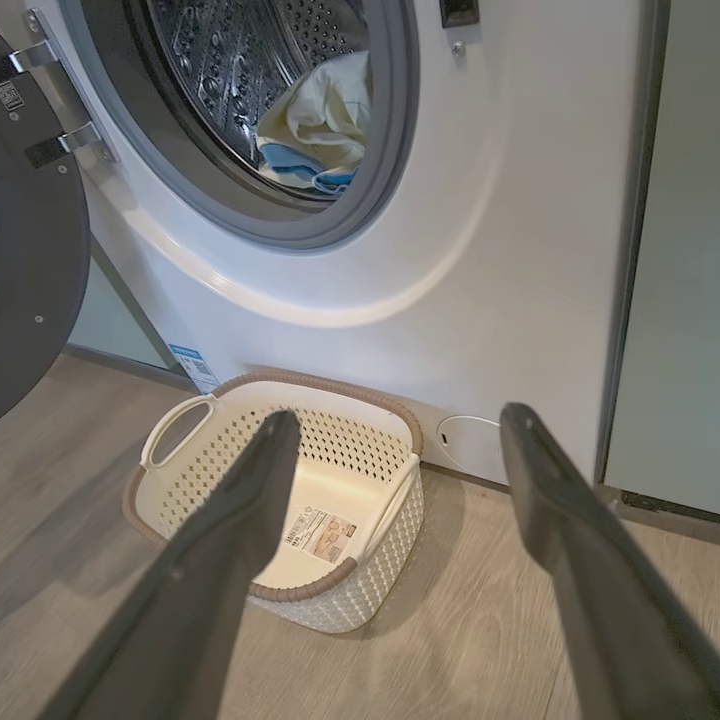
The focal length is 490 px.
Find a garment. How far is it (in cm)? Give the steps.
Location: (311, 131)
Opposite edges: (303, 187), (323, 63)
Size in the image = √((323 - 303)² + (187 - 63)²) = 126 px
Actual size ≈ 13.3 cm
Distance from the camera = focal length · actual size / size in the image = 490 · 13.3 / 126 = 51.7 cm
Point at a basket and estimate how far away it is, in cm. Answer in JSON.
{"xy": [365, 436], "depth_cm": 56.1}
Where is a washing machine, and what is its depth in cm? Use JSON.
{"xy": [23, 126], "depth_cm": 41.7}
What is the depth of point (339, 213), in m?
0.404
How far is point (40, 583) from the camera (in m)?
0.612
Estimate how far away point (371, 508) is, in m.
0.581
